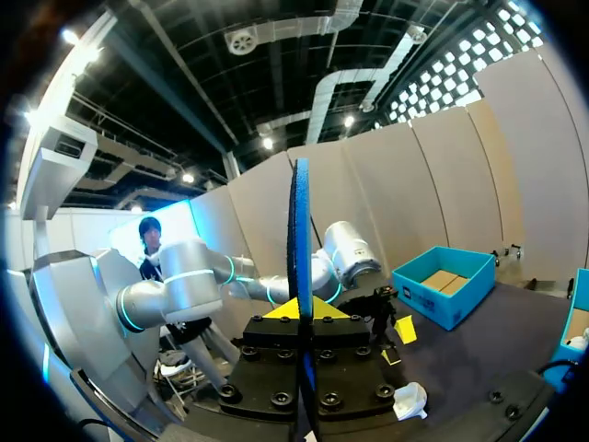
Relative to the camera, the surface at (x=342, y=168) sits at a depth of 1.88 meters.
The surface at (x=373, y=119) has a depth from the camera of 5.37 meters.
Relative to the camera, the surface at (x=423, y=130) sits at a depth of 1.64 meters.
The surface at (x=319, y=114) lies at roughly 5.14 meters from the camera.
